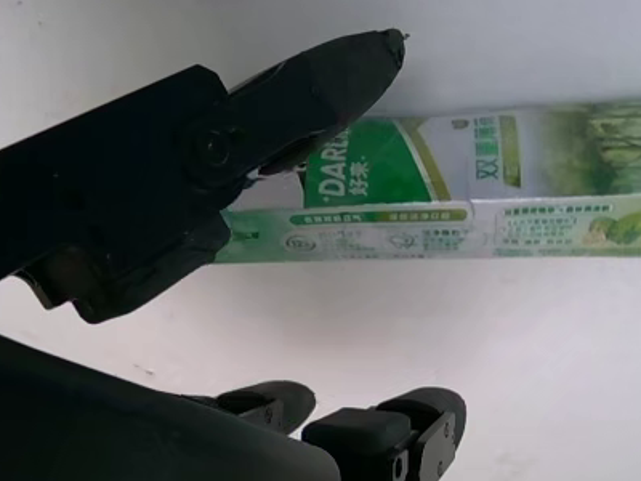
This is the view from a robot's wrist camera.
- Depth estimate for the point at x=271, y=371, please. Give it in mm.
- 301 millimeters
- Give me the difference in range between the box at x=574, y=180 and the point at x=28, y=207, the first being farther. Give it in mm.
- 77 millimeters
- Find out if the point at x=56, y=154 is farther than 120 millimeters from the camera
Write 1 for yes and 0 for no.
- 0
- How far is the point at x=387, y=140 from me, looking through this camera in mm?
- 173 millimeters
- please estimate depth for the point at x=422, y=69
Give it in mm.
- 173 millimeters
- Give the 3D distance separating the point at x=422, y=69 and the box at x=574, y=180. Give it in mm.
- 50 millimeters
